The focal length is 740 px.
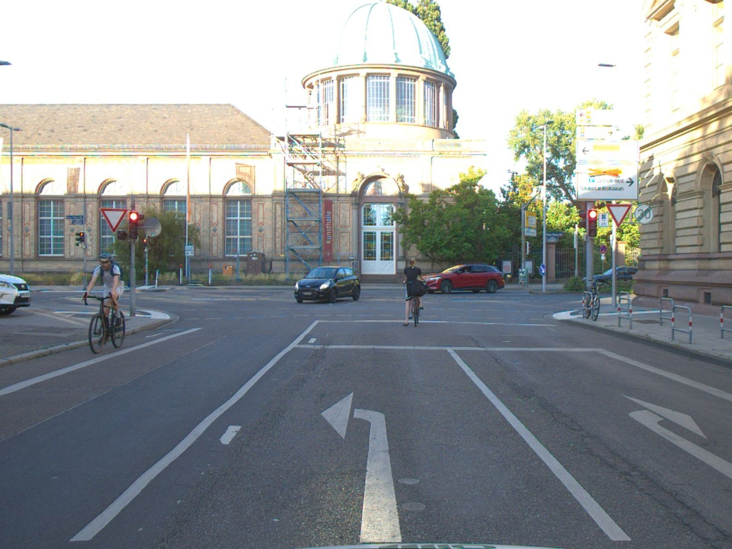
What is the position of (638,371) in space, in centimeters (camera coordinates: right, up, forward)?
(417, -141, 1112)

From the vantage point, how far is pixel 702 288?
21908 millimetres

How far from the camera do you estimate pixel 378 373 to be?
35.1 feet

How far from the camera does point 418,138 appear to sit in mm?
59338

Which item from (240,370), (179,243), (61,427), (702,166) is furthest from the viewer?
(179,243)

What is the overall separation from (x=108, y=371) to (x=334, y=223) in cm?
4582

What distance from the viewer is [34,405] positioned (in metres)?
8.57

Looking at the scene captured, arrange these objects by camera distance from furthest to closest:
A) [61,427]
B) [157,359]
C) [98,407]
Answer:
[157,359] > [98,407] > [61,427]

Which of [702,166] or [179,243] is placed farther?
[179,243]

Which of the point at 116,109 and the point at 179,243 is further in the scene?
the point at 116,109

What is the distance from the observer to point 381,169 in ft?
186

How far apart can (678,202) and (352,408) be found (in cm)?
1910

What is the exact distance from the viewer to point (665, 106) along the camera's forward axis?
25247 mm

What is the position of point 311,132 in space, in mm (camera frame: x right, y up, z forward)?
(-4013, 9999, 54684)

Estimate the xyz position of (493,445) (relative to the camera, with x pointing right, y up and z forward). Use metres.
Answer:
(1.12, -1.43, 6.45)

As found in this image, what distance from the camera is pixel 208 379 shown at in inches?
409

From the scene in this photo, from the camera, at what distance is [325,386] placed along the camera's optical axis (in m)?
9.47

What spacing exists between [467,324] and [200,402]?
12406mm

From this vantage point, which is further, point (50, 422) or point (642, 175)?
point (642, 175)

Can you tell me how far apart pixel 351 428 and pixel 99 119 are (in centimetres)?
6299

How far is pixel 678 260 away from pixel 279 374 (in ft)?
57.5

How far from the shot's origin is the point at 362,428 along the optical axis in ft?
23.0

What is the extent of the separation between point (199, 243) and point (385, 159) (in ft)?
49.9
